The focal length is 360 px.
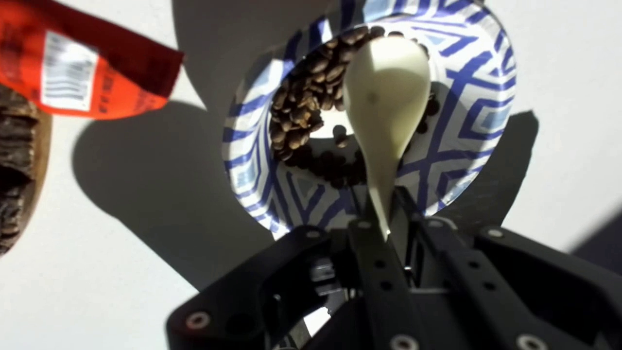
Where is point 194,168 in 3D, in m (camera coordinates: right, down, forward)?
(-0.068, -0.005, 0.201)

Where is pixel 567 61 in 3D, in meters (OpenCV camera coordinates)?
(0.155, -0.071, 0.219)

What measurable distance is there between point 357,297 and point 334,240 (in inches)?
1.30

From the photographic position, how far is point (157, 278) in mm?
258

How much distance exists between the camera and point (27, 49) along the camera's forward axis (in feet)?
0.278

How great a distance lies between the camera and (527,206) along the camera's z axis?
0.323 meters

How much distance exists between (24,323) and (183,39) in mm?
243

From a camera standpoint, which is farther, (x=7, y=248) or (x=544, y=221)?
(x=544, y=221)

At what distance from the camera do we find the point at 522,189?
30.2 centimetres

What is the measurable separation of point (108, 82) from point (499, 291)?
0.114 meters

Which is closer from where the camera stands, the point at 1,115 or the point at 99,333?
the point at 1,115

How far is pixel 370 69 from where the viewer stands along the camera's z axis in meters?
0.145

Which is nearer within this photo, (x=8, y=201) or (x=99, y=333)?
(x=8, y=201)

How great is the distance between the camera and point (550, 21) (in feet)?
0.643

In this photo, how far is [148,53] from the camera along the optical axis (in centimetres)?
9.4

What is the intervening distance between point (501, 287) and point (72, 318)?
295 millimetres

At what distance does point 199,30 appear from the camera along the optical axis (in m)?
0.153

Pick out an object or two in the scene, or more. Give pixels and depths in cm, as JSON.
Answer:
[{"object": "blue-patterned paper bowl", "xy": [466, 122], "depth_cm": 18.6}, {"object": "red packet", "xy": [117, 82], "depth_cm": 9.6}, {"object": "cream-coloured spoon", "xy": [386, 92], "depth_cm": 14.7}]
